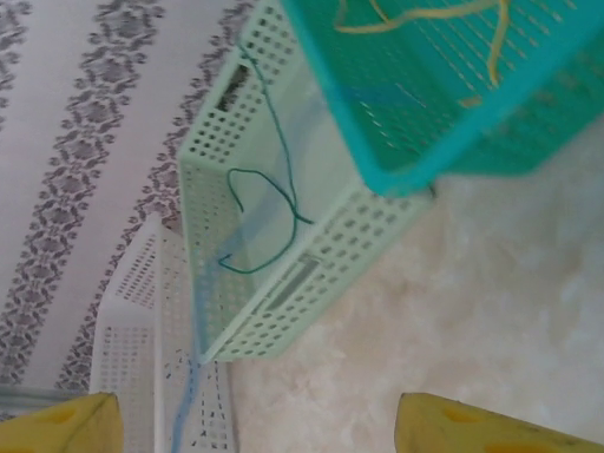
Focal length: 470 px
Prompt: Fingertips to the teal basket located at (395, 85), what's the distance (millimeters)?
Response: 294 mm

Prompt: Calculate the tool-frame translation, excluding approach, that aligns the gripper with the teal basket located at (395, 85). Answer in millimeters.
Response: right: 100 mm and up: 29 mm

